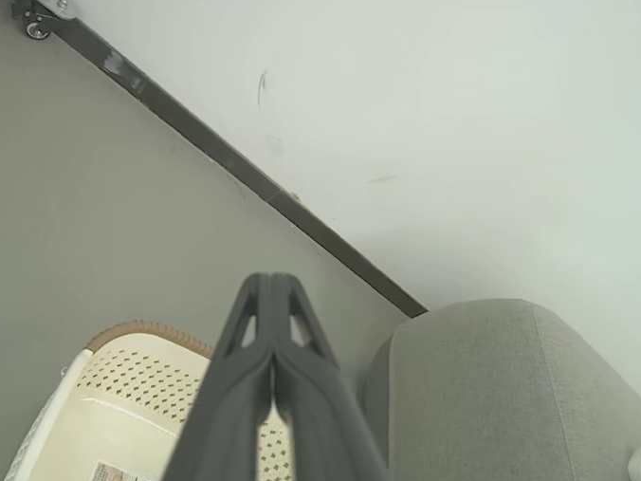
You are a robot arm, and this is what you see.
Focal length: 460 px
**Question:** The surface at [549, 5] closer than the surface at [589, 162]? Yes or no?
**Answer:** Yes.

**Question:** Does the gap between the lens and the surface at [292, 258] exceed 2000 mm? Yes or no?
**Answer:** No.

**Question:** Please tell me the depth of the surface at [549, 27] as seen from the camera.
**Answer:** 692 mm.

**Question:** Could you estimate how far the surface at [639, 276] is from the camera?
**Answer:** 975 mm.

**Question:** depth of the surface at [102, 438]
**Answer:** 500 mm.

